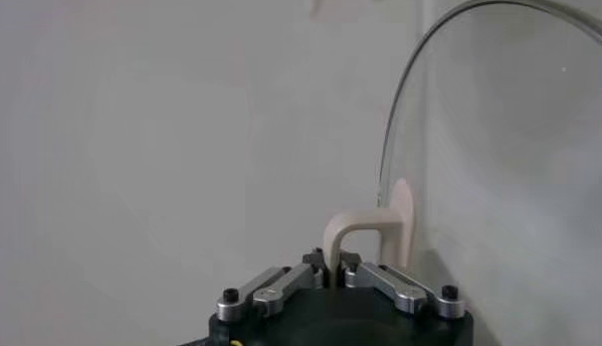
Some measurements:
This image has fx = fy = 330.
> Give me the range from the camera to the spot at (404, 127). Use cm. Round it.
57 centimeters
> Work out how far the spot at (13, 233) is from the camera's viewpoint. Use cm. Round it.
65 centimeters
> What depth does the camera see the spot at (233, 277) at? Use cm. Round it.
67 centimeters
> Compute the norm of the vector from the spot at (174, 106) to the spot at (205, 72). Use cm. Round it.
8 centimeters
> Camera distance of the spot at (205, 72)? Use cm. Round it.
55 centimeters
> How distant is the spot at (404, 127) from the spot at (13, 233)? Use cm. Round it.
76 centimeters
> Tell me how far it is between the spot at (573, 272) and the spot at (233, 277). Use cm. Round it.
56 centimeters
